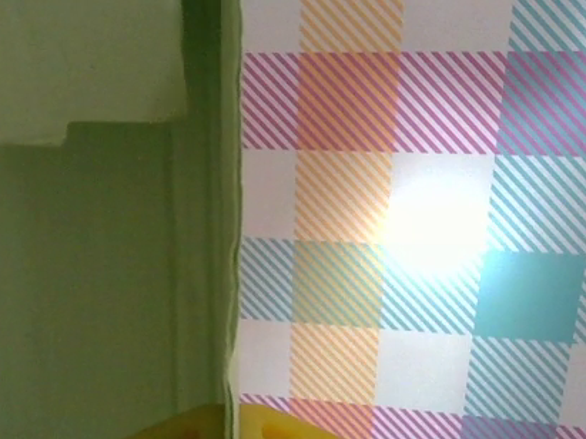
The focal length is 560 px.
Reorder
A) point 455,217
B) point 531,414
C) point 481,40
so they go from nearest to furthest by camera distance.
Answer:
point 481,40
point 455,217
point 531,414

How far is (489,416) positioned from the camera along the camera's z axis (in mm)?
583

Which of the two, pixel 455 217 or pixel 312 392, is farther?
pixel 312 392

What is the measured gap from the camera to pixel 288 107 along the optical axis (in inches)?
20.46

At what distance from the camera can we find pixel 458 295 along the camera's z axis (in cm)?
55.4

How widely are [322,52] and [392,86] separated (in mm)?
69

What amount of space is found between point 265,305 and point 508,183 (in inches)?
9.96

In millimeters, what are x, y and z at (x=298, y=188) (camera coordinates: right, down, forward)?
(4, -29, 538)

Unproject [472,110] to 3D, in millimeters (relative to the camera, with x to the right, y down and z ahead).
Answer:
(155, -95, 511)

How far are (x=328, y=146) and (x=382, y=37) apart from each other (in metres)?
0.104

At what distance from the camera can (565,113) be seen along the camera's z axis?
0.507 m

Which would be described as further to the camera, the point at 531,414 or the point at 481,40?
the point at 531,414

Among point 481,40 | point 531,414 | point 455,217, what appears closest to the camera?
point 481,40

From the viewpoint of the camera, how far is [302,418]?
0.600 m

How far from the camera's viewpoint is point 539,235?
1.753ft

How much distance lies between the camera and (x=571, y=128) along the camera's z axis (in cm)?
51.0

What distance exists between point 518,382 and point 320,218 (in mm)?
252

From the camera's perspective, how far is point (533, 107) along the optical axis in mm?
508

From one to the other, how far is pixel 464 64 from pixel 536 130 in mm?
85

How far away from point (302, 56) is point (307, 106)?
0.044m

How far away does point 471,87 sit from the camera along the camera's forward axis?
1.662ft

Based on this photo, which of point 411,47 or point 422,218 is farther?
point 422,218

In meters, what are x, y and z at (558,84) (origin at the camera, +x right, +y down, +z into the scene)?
(0.222, -0.114, 0.502)
